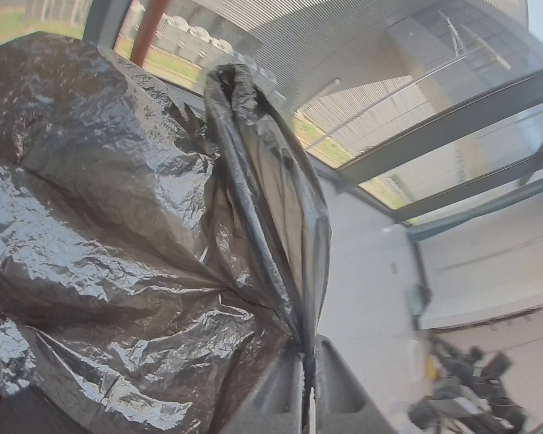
Q1. what depth is point (441,197) at
(Unit: mm)
A1. about 1699 mm

Q2. distance camera point (466,181)
(Unit: mm)
A2. about 1497 mm

Q3. What is the depth value of point (344,318) in mm?
A3. about 965 mm

Q4. For point (296,90) and point (371,305), whose distance to the camera is larger?
A4. point (371,305)

Q5. How far does point (376,342) sit from point (466,181) in mm?
A5. about 1883 mm

